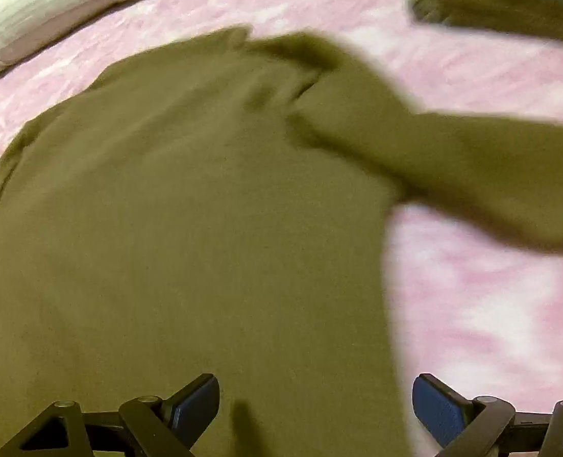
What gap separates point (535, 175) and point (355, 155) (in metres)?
0.11

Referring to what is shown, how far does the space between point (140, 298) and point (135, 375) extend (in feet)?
0.14

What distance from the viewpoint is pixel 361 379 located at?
0.525ft

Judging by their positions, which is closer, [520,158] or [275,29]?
[520,158]

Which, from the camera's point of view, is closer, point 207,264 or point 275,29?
point 207,264

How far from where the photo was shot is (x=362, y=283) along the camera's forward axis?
0.606 ft

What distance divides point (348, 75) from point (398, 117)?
5.6cm

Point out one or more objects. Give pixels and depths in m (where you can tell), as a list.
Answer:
- olive long-sleeved sweater (191, 220): 0.226 m
- pink floral bedspread (542, 343): 0.150 m
- pale quilted pillow (57, 2)

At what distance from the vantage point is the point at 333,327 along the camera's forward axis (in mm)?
176

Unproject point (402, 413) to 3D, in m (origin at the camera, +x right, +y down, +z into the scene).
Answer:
(0.053, 0.080, 0.149)

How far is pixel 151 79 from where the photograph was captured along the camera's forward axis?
1.136ft

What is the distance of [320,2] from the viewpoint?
1.295 feet

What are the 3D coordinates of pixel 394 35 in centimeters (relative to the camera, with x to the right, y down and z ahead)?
(10.3, -19.0, 32.7)

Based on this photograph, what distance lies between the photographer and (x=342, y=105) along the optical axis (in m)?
0.25

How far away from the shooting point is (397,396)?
0.15m

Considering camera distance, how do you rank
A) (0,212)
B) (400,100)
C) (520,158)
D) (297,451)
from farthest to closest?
(0,212)
(400,100)
(520,158)
(297,451)

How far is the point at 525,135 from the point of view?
19.2 cm

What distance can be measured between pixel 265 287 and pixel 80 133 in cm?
25.8
